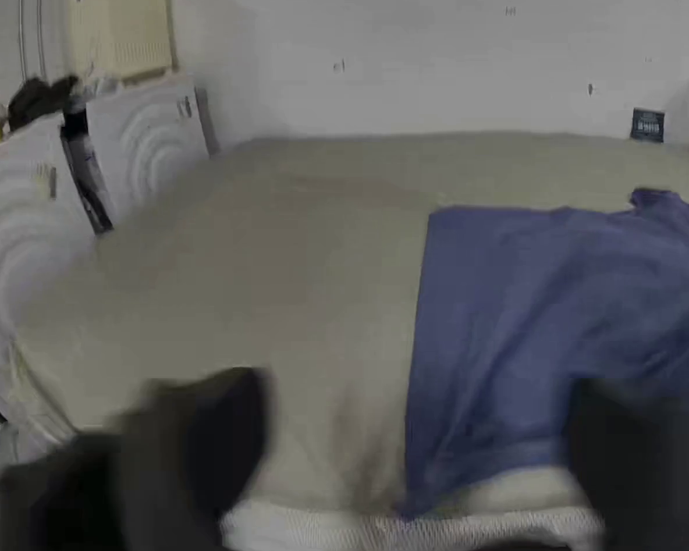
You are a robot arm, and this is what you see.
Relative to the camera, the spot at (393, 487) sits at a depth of 227 mm.
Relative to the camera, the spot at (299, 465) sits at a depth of 259 mm.
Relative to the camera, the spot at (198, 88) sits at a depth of 1247 mm.
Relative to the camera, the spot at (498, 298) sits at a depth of 368 mm.
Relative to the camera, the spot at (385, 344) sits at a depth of 352 mm.
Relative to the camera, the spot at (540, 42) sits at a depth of 820 mm.
